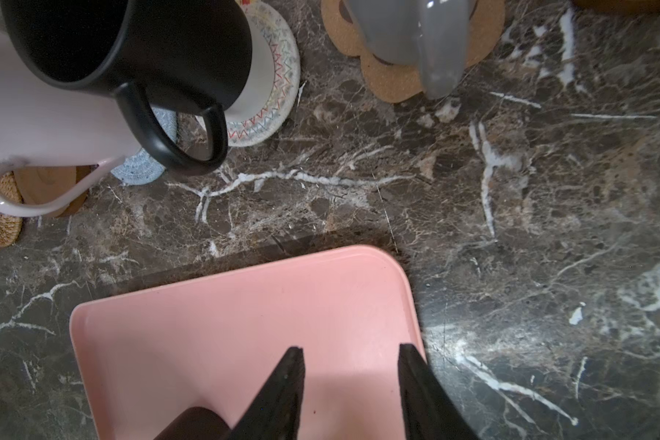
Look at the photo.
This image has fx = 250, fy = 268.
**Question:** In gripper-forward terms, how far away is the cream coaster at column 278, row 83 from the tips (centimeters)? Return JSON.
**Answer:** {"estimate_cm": 15.0}

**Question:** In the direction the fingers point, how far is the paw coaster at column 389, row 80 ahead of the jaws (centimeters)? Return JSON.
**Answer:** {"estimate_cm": 12.7}

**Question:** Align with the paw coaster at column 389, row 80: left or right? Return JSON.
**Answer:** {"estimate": "right"}

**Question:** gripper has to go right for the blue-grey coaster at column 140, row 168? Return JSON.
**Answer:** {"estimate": false}

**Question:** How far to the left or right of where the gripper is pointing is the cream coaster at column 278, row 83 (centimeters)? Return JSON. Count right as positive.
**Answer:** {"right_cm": -5.4}

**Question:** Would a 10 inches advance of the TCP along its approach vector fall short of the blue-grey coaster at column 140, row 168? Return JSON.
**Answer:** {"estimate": false}

